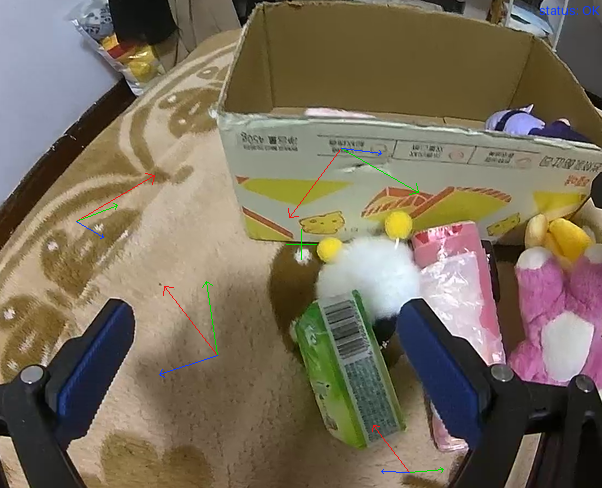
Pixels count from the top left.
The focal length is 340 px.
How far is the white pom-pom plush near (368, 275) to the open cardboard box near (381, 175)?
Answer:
Approx. 0.052 metres.
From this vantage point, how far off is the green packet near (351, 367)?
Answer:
Approx. 0.142 metres.
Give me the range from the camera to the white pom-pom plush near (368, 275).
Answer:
Approx. 0.173 metres.
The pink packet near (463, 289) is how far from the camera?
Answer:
Approx. 0.174 metres.
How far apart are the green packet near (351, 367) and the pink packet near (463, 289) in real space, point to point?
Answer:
Approx. 0.081 metres.
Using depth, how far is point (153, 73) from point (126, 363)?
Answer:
Approx. 1.017 metres.
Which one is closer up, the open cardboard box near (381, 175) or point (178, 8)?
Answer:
The open cardboard box near (381, 175).
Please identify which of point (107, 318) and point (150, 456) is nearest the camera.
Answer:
Point (107, 318).
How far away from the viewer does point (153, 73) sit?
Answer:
Approx. 0.905 metres.
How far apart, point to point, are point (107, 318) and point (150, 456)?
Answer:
Approx. 0.130 metres.
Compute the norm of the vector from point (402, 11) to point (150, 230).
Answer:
Approx. 0.252 metres.
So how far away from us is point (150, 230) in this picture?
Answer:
Approx. 0.228 metres.
